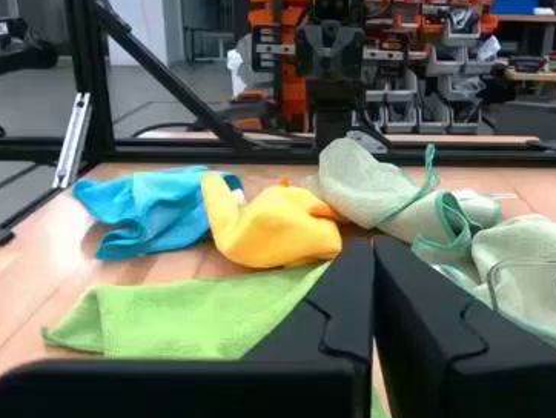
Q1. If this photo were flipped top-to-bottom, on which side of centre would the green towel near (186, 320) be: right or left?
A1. left

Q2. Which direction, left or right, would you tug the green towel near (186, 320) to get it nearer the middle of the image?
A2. right

